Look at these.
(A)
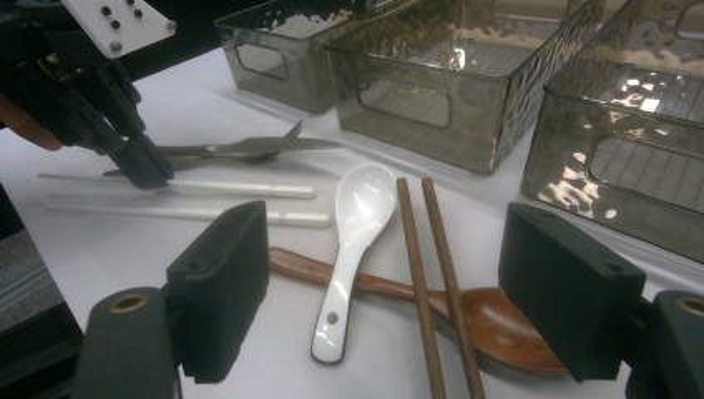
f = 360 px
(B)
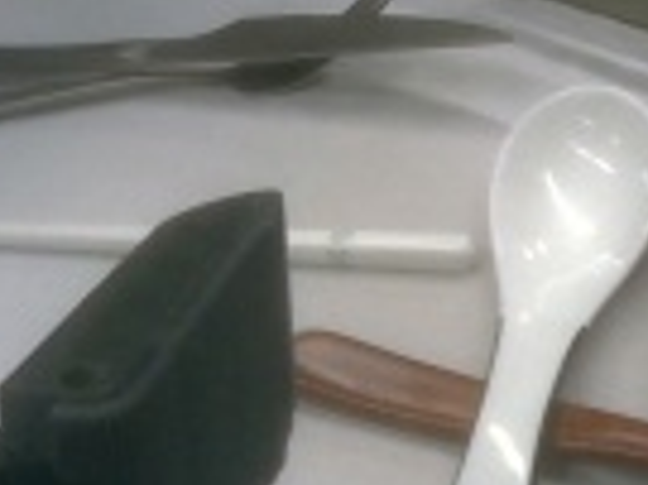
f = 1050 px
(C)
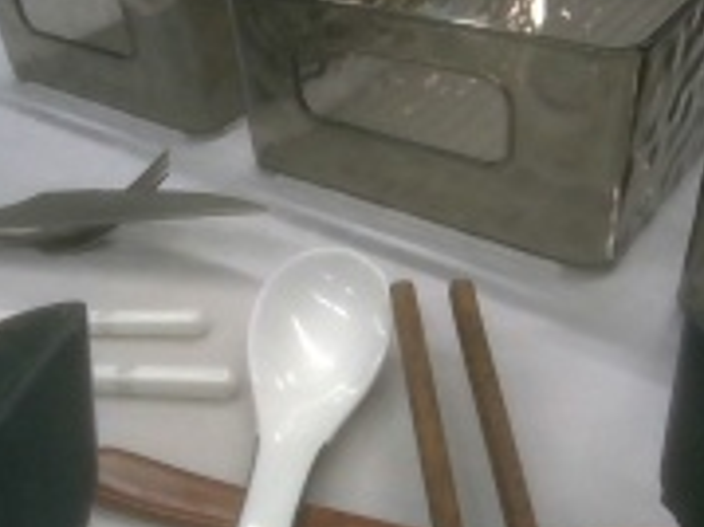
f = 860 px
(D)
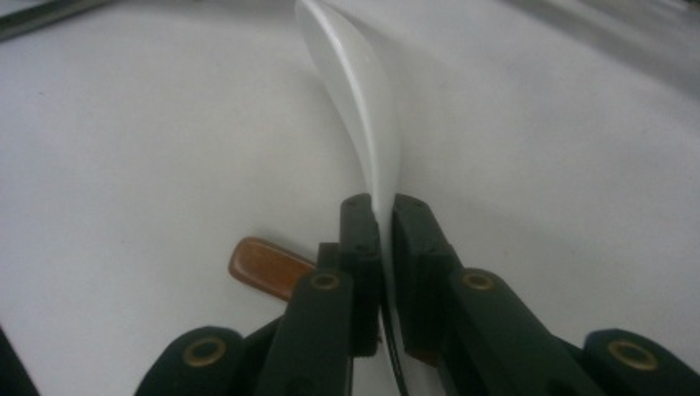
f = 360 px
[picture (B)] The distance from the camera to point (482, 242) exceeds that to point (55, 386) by one hundred eighty-two millimetres.
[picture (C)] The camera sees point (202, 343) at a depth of two hundred sixty-six millimetres.
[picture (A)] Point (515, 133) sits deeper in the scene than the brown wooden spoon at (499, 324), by one hundred seven millimetres.
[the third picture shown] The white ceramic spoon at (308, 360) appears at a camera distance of two hundred thirty-eight millimetres.
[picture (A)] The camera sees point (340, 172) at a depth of two hundred ninety-three millimetres.
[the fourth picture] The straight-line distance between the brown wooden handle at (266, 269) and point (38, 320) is one hundred nine millimetres.
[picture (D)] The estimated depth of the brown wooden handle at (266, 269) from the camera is one hundred seventeen millimetres.
